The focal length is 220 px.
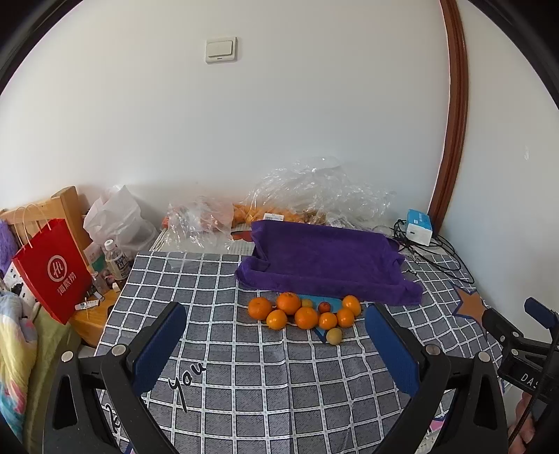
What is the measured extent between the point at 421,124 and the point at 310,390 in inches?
31.81

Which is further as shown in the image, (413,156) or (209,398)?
(413,156)

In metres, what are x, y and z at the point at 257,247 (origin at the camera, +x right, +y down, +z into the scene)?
(-0.041, 0.012, 0.468)

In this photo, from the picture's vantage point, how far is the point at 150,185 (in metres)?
0.62

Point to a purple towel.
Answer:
(325, 262)

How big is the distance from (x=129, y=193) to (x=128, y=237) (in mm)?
134

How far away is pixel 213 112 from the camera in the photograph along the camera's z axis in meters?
0.52

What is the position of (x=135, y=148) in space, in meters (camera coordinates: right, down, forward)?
(-0.462, -0.307, 0.546)

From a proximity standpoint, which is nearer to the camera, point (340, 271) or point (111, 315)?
point (111, 315)

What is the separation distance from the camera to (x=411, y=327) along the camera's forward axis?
330mm

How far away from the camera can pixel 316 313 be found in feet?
1.12

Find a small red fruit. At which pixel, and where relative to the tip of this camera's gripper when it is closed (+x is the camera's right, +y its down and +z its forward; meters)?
[324,307], offset (0.085, 0.080, 0.231)

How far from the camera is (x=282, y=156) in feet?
1.97

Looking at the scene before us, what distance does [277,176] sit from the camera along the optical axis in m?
0.59

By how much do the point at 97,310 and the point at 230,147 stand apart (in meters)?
0.67

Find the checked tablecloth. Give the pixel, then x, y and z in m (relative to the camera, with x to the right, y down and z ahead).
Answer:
[266,383], at (-0.014, 0.197, 0.252)

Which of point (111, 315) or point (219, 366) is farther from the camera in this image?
point (111, 315)

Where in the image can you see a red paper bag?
(52, 268)

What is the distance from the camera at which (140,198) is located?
64.1cm

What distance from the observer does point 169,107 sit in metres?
0.49

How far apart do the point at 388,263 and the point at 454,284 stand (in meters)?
0.22

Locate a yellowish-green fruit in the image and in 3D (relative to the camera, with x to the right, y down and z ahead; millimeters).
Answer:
[334, 336], at (93, 150, 309)
